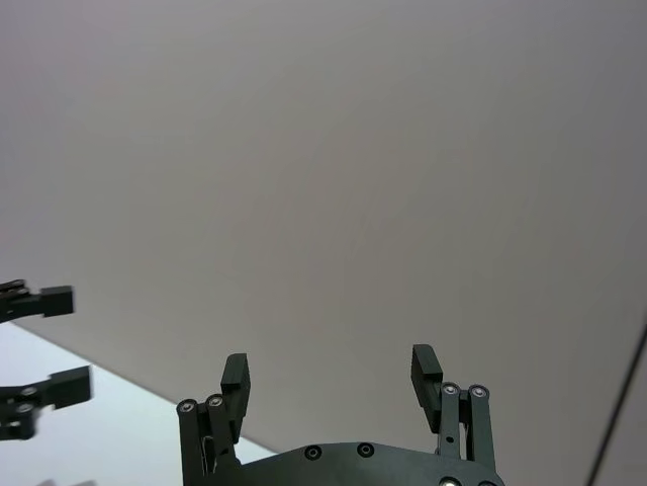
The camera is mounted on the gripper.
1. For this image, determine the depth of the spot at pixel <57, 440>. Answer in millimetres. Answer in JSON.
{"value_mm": 379}
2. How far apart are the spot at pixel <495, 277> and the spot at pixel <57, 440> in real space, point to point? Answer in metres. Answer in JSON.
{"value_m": 0.427}
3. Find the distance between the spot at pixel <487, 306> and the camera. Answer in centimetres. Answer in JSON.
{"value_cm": 30.7}
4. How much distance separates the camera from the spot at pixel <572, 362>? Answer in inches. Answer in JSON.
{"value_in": 11.3}
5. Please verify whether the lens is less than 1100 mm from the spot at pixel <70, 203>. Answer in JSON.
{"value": true}
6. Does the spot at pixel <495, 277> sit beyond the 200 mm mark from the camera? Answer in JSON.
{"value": true}
